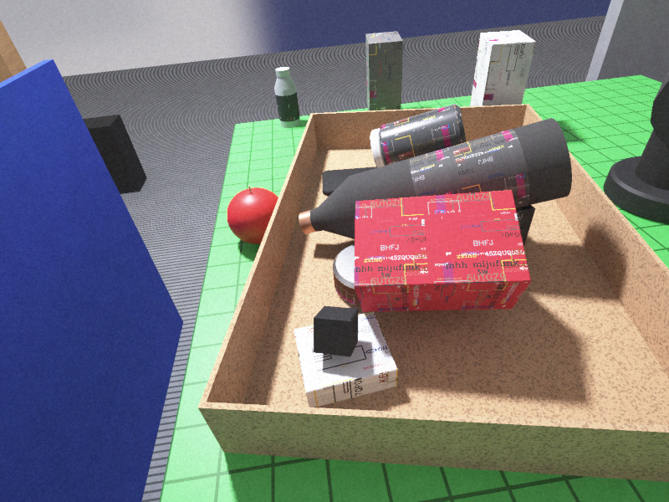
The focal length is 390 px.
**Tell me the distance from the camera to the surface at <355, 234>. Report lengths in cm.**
37.1 centimetres.

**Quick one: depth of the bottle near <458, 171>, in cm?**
41.8 centimetres.

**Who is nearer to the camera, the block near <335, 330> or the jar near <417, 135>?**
The block.

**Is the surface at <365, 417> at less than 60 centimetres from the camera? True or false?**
True.

